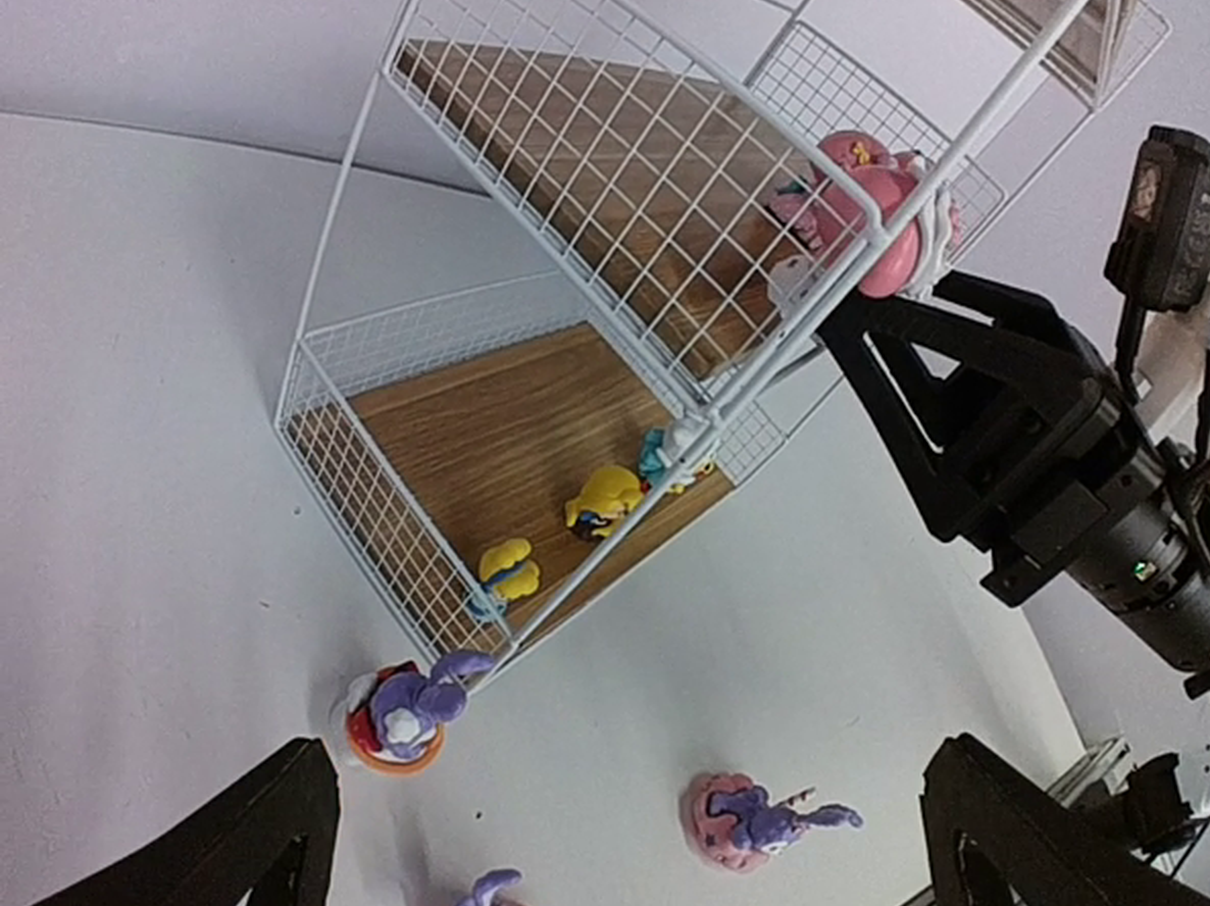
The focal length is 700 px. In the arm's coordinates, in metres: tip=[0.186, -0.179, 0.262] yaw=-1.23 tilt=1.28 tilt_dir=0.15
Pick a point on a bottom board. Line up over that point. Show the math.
Bottom board: at (492, 433)
Going straight down, the gripper lands at: (324, 887)
Error right in the image ≈ 0.042 m
Error up in the image ≈ 0.297 m
Image right, in the arm's axes = (cos(yaw), sin(yaw)) = (cos(-1.23), sin(-1.23)) = (0.334, -0.942)
Image up, in the arm's axes = (-sin(yaw), cos(yaw)) = (0.942, 0.334)
Move = error right × image right + error up × image up = 0.042 × (0.334, -0.942) + 0.297 × (0.942, 0.334) = (0.294, 0.060) m
New position = tip + move = (0.186, -0.179) + (0.294, 0.060) = (0.480, -0.119) m
Distance to move = √(0.294² + 0.060²) = 0.300 m
Lined up to begin with (within 0.02 m)? 0.300 ≥ 0.02, so no
